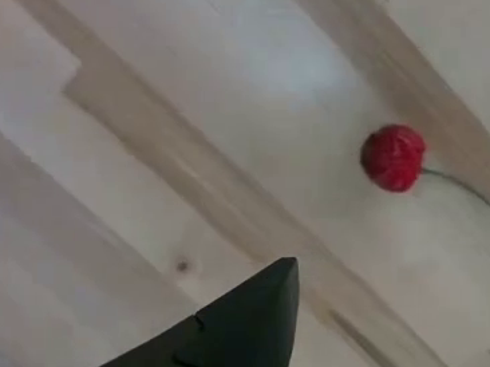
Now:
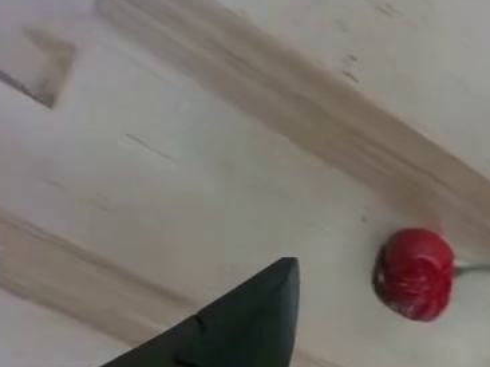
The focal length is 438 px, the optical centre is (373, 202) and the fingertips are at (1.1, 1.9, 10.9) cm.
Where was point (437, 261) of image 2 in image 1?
[411, 144]
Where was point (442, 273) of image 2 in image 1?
[414, 154]
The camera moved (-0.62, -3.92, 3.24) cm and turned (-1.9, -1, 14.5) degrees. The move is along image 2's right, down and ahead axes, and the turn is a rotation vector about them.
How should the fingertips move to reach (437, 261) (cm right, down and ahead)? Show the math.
Same point in image 1: (411, 144)
Lens distortion: small
With the camera's turn undone = (411, 144) rotated by (1.9, 1, -14.5) degrees = (401, 121)
Disparity in y = 121 - 261 = -140 px
Pixels from centre = 121 - 202 = -81 px
Depth = (focal length * move down - pixels from centre * move ahead) / disparity = (438 * (-3.92) - (-81) * 3.24) / (-140) = (-1716.96 - (-262.44)) / (-140) = -1454.52 / (-140) = 10.4 cm
Right of the camera = (x - centre x) * depth / focal length = (437 - 373) * 10.4 / 438 = 1.5 cm
Down from the camera = (y - centre y) * depth / focal length = (261 - 202) * 10.4 / 438 = 1.4 cm
Offset = (right, down, depth) - fingertips = (1.5, 1.4, 10.4) - (1.1, 1.9, 10.9) = (0.4, -0.5, -0.5) cm
Would closing now pinch that exact spot? yes
